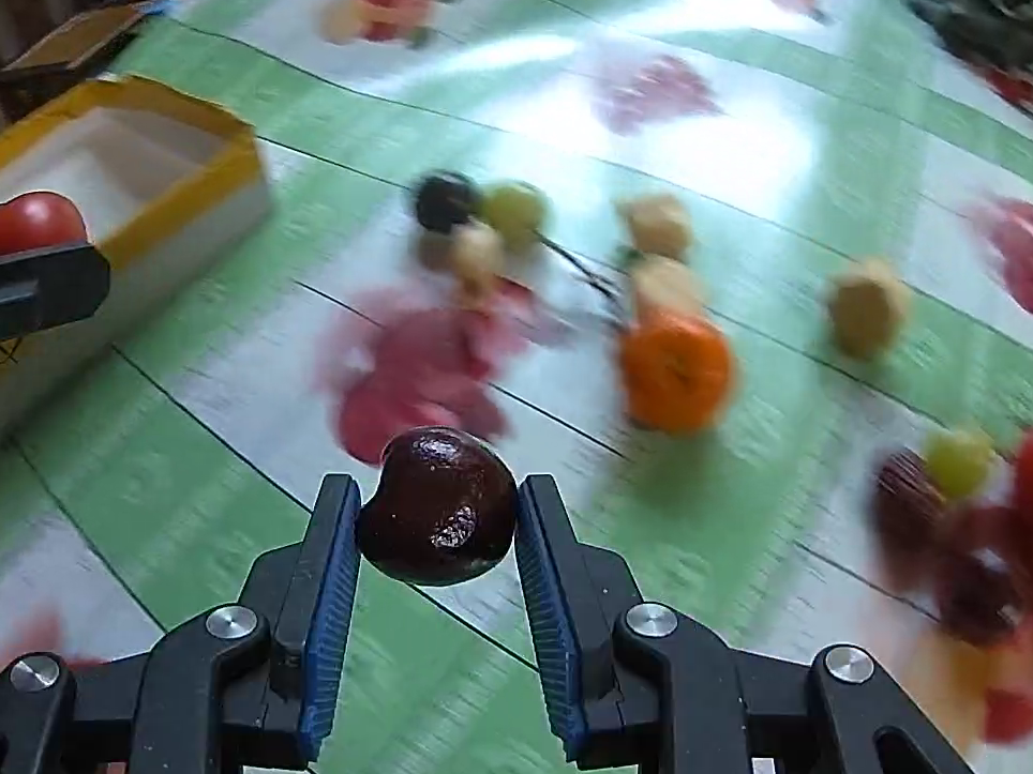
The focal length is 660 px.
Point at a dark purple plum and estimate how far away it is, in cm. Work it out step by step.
Pixel: (439, 506)
Edges: (412, 586), (472, 436)
Size in pixels = √((472 - 412)² + (586 - 436)²) = 162 px
Physical size ≈ 2.9 cm
Depth = focal length × physical size / size in pixels = 660 × 2.9 / 162 = 11.8 cm
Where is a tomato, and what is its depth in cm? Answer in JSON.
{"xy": [30, 225], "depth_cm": 13.9}
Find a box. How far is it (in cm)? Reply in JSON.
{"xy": [143, 169], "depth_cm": 33.3}
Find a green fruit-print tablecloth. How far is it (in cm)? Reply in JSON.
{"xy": [689, 84], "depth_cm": 31.7}
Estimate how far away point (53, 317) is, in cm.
13.6
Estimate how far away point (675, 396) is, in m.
0.176
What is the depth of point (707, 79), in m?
0.319
